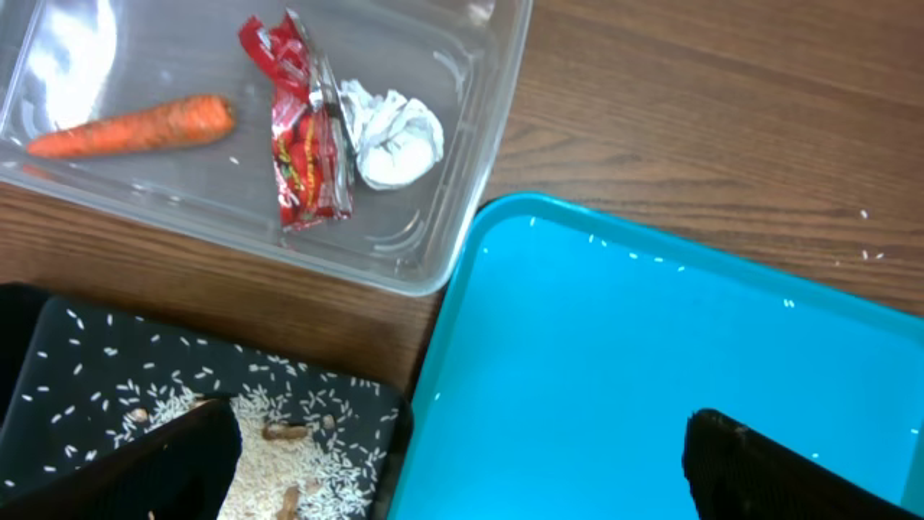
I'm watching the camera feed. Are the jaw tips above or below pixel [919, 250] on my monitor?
below
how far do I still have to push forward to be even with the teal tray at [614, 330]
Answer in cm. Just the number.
22.1
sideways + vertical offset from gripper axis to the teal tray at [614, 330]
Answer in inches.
right: 4.5, then down: 5.0
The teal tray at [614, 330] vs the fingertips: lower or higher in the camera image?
higher
